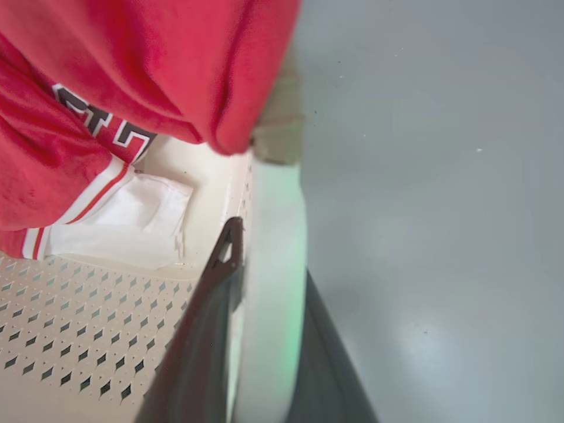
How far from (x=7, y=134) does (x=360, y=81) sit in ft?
0.879

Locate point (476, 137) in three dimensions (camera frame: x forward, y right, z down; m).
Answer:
(0.279, 0.176, -0.068)

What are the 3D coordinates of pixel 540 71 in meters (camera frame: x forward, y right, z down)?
(0.255, 0.216, -0.117)

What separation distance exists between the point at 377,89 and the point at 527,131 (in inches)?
5.60

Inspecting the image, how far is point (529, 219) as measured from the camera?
1.029 feet

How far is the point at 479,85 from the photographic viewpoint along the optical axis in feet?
0.853

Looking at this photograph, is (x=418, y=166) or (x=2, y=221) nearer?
(x=2, y=221)

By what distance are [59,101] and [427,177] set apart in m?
0.314

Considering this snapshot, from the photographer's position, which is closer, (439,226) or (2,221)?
(2,221)

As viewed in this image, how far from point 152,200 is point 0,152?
0.332 ft

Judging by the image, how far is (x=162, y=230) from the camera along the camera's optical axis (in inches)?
9.13

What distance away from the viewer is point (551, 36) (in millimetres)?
244

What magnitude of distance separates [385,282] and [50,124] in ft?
1.051

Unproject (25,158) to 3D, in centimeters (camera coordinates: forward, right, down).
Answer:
(17.0, -16.8, -3.5)

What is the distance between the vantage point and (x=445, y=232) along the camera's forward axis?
1.045 feet

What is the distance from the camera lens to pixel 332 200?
30.4cm

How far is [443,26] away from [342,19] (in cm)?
8.1

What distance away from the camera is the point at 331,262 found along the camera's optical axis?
0.323 metres

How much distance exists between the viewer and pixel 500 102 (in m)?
0.266

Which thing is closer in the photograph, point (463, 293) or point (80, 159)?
point (80, 159)

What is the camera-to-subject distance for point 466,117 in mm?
272
